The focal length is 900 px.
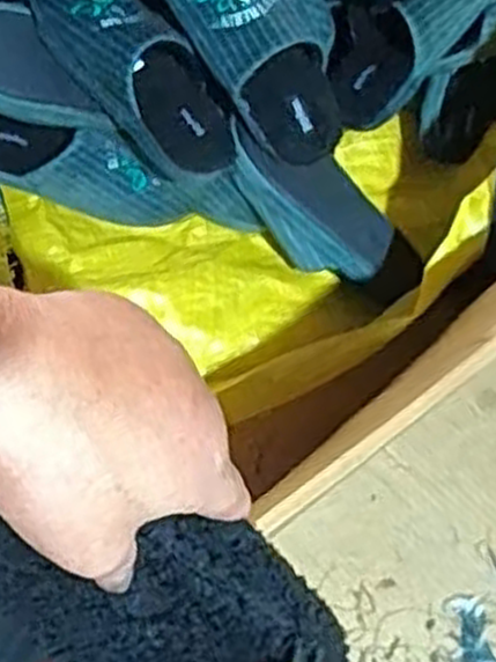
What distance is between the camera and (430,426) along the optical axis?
92.7 cm

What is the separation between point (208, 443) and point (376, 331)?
55.4 cm

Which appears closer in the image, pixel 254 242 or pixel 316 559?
pixel 316 559

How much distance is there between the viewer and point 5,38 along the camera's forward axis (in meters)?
0.819

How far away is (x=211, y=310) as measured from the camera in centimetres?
90.6

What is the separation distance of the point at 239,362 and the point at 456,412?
0.216 metres

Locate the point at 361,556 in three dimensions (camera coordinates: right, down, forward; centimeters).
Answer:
(9.8, 19.9, 85.7)

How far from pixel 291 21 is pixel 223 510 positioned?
0.592 m

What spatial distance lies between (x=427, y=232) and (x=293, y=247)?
0.519 feet

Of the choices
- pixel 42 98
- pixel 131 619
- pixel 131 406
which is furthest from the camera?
pixel 42 98

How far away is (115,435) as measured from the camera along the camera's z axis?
0.910 ft

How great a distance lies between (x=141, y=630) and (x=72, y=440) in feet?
0.428

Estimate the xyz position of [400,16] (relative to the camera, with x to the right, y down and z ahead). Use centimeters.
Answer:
(15.5, -32.0, 91.5)

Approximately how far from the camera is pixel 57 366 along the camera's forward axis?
26.8 centimetres

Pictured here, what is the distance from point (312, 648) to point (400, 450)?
542 mm

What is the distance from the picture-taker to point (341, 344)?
0.844 meters

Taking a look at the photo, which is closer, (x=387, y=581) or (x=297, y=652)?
(x=297, y=652)

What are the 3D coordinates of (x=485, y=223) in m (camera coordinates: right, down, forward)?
(0.210, -0.098, 0.835)

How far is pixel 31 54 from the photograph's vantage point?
81.9cm

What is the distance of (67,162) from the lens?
35.01 inches

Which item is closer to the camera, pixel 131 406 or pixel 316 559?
pixel 131 406

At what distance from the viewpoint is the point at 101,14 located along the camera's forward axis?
810mm

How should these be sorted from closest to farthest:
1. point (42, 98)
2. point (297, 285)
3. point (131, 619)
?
point (131, 619) → point (42, 98) → point (297, 285)
